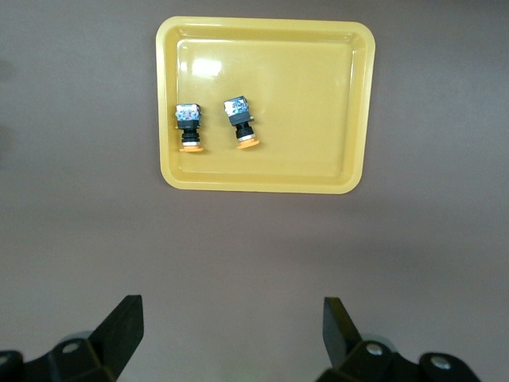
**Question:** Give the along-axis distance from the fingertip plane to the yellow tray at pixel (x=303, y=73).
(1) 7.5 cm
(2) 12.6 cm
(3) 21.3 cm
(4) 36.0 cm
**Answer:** (4) 36.0 cm

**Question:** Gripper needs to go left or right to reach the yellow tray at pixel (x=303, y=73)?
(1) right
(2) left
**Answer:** (1) right

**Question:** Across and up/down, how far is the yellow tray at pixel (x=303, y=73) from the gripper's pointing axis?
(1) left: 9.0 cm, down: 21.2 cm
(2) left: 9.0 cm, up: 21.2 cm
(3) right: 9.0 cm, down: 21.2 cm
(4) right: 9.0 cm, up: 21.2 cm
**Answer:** (4) right: 9.0 cm, up: 21.2 cm

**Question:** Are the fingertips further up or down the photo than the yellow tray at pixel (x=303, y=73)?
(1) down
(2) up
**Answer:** (1) down

